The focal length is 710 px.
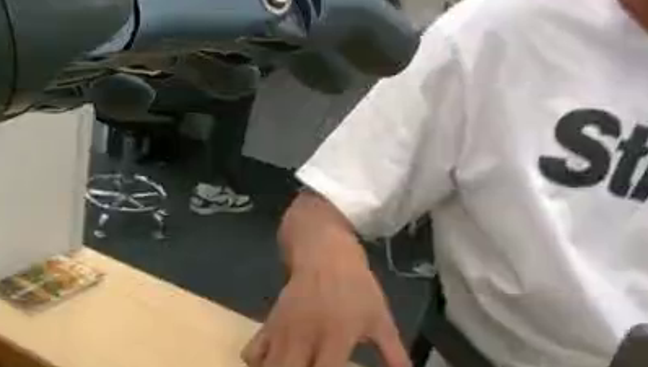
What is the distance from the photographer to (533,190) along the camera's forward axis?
2.322ft

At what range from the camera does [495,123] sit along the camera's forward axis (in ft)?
2.360

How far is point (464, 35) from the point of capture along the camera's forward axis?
28.63 inches

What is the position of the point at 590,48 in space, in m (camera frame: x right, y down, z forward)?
(0.238, -0.121, 0.698)

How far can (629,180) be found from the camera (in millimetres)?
698

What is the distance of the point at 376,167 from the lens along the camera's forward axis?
0.714 meters

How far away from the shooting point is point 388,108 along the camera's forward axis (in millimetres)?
725

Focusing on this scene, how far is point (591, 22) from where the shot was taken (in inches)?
27.37

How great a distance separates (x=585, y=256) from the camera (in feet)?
2.339

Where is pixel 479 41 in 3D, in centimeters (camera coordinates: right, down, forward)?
(14.5, -13.4, 72.1)

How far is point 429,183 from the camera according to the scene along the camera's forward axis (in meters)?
0.745
